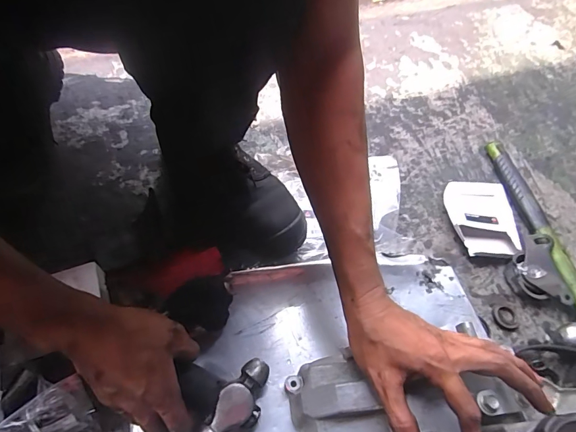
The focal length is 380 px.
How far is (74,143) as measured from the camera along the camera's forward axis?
0.62 meters

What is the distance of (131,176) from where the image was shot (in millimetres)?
593

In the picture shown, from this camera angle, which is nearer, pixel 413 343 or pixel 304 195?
pixel 413 343

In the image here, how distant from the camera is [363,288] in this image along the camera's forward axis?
0.36m

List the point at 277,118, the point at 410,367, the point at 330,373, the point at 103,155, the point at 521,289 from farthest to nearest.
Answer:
1. the point at 277,118
2. the point at 103,155
3. the point at 521,289
4. the point at 330,373
5. the point at 410,367

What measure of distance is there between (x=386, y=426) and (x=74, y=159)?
57.8 centimetres

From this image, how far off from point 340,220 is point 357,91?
0.412ft

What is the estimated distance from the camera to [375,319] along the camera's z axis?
356mm

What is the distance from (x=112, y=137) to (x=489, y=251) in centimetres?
63.0

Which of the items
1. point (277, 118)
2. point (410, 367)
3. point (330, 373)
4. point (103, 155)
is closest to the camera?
point (410, 367)

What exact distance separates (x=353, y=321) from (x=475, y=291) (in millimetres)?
273

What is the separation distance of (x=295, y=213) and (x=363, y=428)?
27.0cm

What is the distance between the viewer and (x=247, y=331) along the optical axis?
0.44 metres

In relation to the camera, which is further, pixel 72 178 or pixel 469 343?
pixel 72 178

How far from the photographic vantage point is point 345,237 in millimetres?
371

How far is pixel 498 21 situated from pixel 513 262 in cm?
69.7

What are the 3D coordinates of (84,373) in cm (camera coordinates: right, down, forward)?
(-17.3, 13.3, 31.5)

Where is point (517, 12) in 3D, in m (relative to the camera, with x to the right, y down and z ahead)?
(0.583, -0.519, 0.981)

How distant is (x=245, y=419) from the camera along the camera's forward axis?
0.37m

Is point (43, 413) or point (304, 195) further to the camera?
point (304, 195)

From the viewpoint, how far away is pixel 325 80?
14.37 inches

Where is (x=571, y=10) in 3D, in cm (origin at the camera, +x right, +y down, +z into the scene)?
(72.1, -52.4, 98.6)

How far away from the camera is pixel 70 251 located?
501 millimetres
